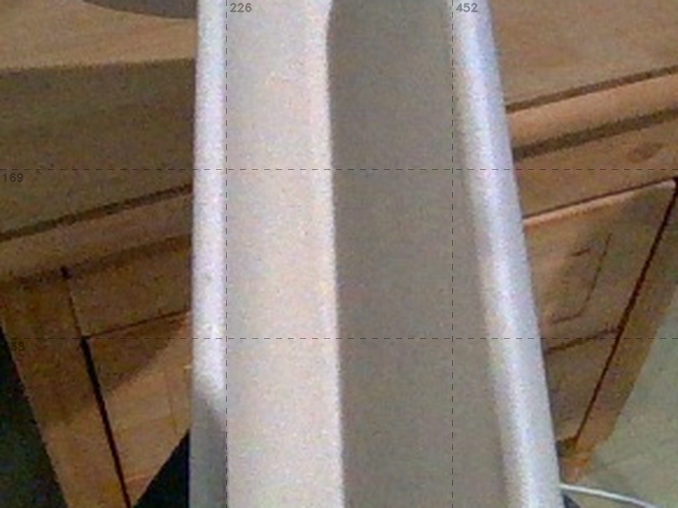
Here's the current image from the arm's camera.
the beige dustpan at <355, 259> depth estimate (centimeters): 9.9
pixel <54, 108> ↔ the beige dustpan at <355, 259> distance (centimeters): 41.9
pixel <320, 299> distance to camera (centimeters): 10.0
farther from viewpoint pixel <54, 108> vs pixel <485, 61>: pixel <54, 108>
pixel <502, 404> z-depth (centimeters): 7.1
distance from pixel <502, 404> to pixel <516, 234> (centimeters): 1.4
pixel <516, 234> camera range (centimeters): 7.6
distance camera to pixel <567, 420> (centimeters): 78.9
